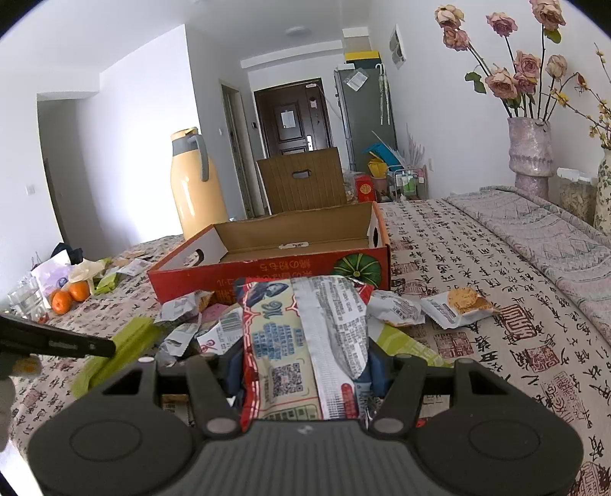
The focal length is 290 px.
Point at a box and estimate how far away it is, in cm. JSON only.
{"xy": [298, 181], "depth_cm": 129.2}
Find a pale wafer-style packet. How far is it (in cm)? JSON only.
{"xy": [459, 307], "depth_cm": 26.6}
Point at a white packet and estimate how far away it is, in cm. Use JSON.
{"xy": [397, 310], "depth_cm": 25.2}
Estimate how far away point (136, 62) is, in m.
2.129
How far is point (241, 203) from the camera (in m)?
3.633
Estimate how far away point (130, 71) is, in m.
2.182
